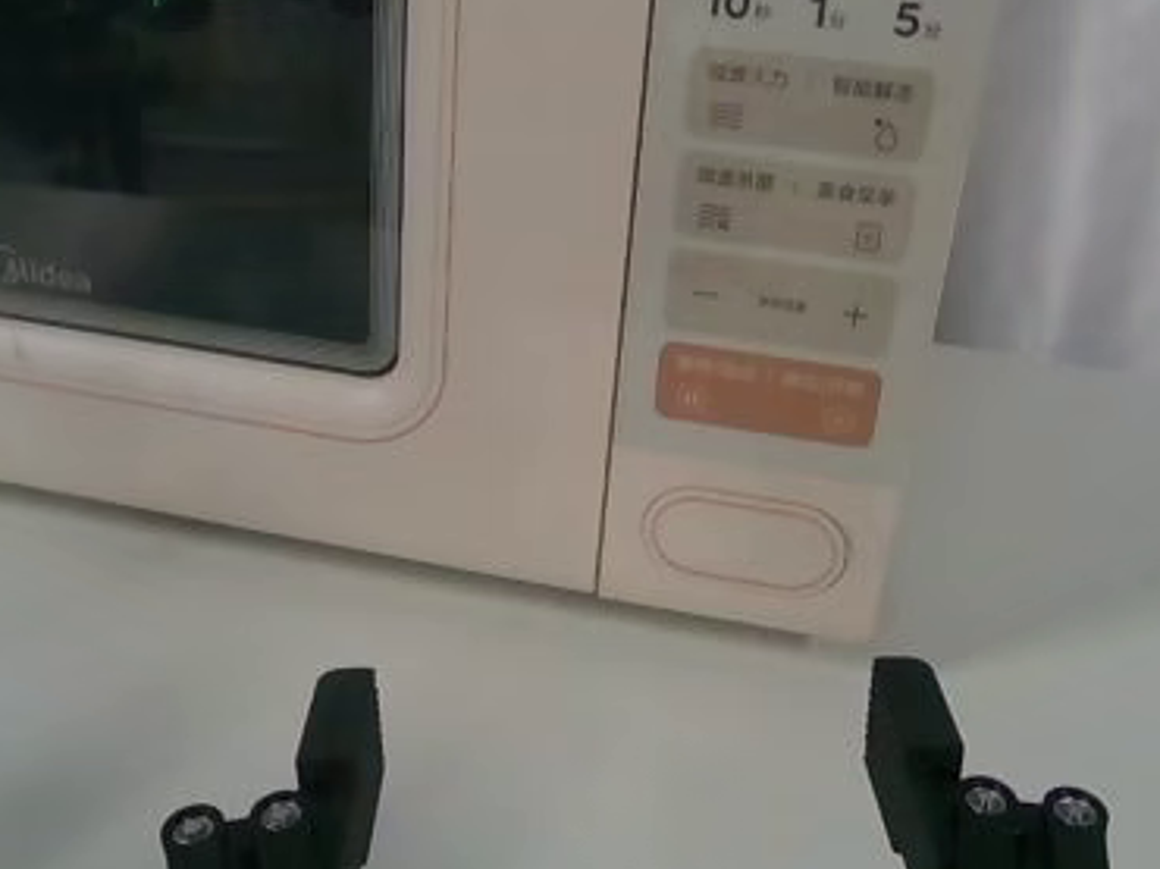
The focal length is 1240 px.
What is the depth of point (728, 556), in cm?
34.8
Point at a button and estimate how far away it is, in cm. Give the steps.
Location: (716, 534)
Opposite edges: (648, 523), (843, 556)
Size in pixels = √((843 - 648)² + (556 - 523)²) = 198 px
Real size ≈ 5.5 cm
Distance = focal length · real size / size in pixels = 1240 · 5.5 / 198 = 34.4 cm
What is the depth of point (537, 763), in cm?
32.0
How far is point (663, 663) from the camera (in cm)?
36.0
